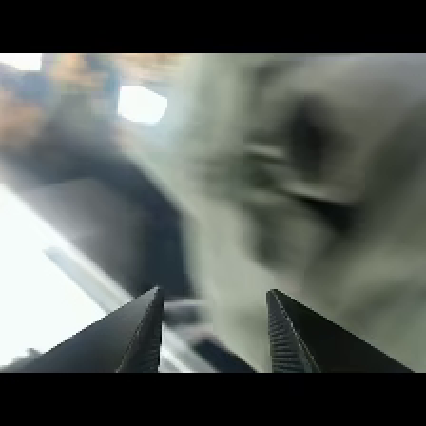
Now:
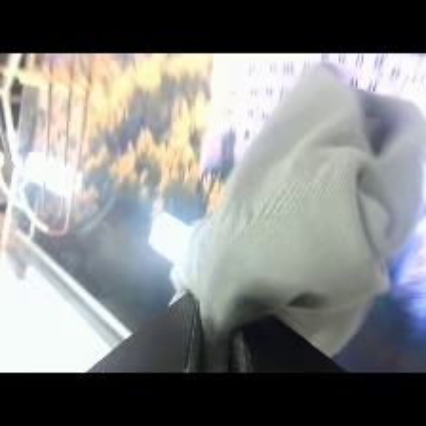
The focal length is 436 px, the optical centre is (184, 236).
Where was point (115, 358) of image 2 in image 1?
on the gripper
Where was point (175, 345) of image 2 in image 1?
on the gripper
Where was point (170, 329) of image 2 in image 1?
on the gripper
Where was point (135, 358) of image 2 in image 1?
on the gripper
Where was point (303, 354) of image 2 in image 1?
on the gripper
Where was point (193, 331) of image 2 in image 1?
on the gripper
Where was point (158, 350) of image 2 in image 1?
on the gripper
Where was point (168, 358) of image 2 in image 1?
on the gripper
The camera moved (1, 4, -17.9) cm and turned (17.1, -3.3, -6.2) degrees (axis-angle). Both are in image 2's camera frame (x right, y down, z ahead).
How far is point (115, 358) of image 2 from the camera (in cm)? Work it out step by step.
Match in image 1: it moves with the camera, so can't triangulate
Depth ~ 10.7 cm
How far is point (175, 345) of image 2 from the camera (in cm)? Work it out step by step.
Match in image 1: it moves with the camera, so can't triangulate
Depth ~ 11.6 cm
